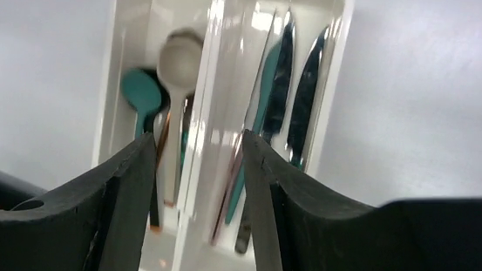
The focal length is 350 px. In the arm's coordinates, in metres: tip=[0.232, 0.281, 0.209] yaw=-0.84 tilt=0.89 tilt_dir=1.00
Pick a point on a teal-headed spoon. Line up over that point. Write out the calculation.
Teal-headed spoon: at (140, 91)
Where the gripper would land: (266, 111)
Error right in the image ≈ -0.109 m
Error up in the image ≈ 0.020 m
Image right, in the arm's axes = (cos(yaw), sin(yaw)) = (cos(-0.84), sin(-0.84)) = (0.667, -0.745)
Image up, in the arm's axes = (-sin(yaw), cos(yaw)) = (0.745, 0.667)
Move = error right × image right + error up × image up = -0.109 × (0.667, -0.745) + 0.020 × (0.745, 0.667) = (-0.058, 0.095) m
Target = tip + move = (0.232, 0.281) + (-0.058, 0.095) = (0.174, 0.376) m
Distance to move = √((-0.058)² + 0.095²) = 0.111 m
Lined up to begin with (within 0.02 m)? 0.111 ≥ 0.02, so no
